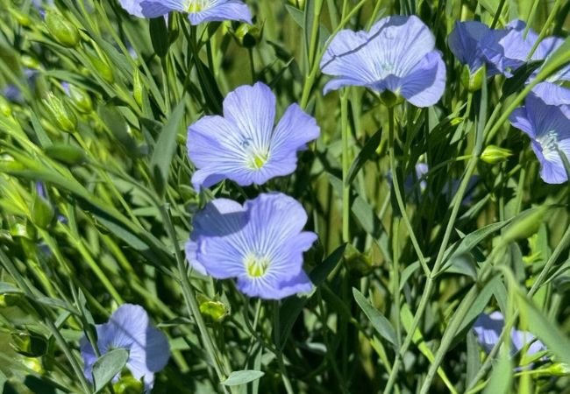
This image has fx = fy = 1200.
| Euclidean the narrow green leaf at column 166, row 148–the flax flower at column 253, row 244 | 1.6 in |
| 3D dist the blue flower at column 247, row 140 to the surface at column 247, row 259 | 1.1 in |
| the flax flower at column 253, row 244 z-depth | 9.8 in |
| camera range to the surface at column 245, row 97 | 10.2 in |
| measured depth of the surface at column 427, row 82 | 9.8 in |
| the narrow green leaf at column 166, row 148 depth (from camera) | 8.5 in |
